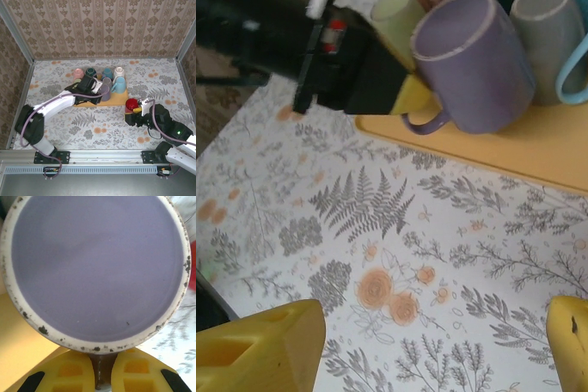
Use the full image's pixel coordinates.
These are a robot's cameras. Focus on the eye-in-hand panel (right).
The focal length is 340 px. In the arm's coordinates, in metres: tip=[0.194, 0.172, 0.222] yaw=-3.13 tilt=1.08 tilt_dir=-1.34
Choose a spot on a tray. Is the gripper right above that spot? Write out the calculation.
Tray: at (558, 151)
Going straight down, the gripper lands at: (539, 372)
Gap right in the image ≈ 0.057 m
Gap up in the image ≈ 0.193 m
Image right, in the arm's axes = (cos(yaw), sin(yaw)) = (cos(-3.13), sin(-3.13)) = (-1.000, -0.012)
Image up, in the arm's axes = (-sin(yaw), cos(yaw)) = (0.012, -1.000)
Move = gap right · image right + gap up · image up = 0.057 · (-1.000, -0.012) + 0.193 · (0.012, -1.000) = (-0.055, -0.194) m
Goal = tip + move = (0.194, 0.172) + (-0.055, -0.194) = (0.139, -0.022) m
Length of the move = √((-0.055)² + (-0.194)²) = 0.202 m
Lined up (within 0.02 m)? 0.202 ≥ 0.02, so no
